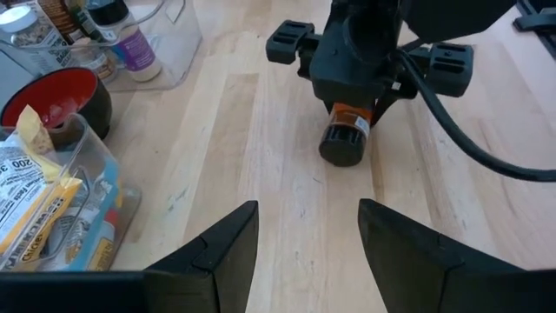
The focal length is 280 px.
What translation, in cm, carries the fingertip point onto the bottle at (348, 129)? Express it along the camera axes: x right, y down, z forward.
(5.5, -4.7, 15.6)
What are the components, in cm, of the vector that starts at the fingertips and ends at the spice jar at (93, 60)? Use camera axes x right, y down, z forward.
(-28.3, -16.4, 29.8)
